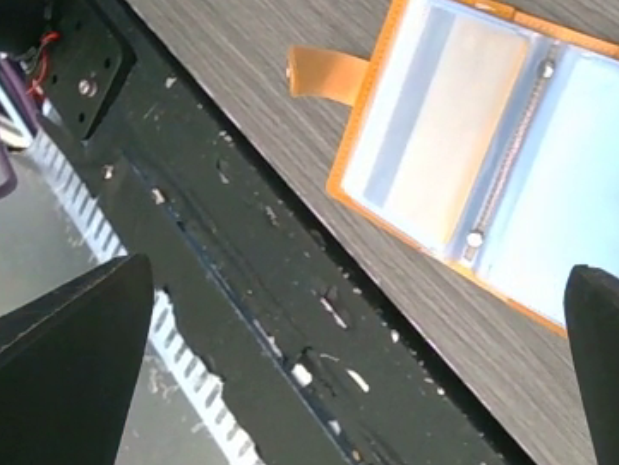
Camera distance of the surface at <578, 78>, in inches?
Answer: 10.0 in or so.
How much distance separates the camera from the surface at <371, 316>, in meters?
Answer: 0.333 m from the camera.
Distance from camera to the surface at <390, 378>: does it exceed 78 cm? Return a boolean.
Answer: False
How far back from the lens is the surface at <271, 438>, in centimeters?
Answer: 37.1 cm, roughly.
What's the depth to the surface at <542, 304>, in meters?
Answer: It's roughly 0.267 m from the lens.
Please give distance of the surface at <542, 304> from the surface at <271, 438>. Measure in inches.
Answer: 6.5 in or so.
